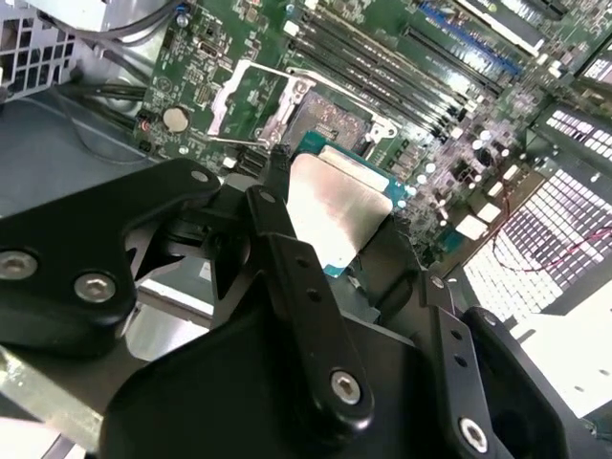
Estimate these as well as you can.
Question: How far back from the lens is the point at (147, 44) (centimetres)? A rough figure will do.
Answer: The point at (147, 44) sits about 30cm away.

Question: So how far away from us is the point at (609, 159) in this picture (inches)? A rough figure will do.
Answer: The camera is 9in from the point at (609, 159).

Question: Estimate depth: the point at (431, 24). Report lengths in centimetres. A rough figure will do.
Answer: Roughly 27cm from the viewpoint.

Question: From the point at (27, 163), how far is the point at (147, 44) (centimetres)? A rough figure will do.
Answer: About 13cm apart.

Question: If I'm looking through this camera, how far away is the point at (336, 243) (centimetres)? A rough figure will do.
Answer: Estimated at 15cm.

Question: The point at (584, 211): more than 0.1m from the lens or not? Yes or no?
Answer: yes

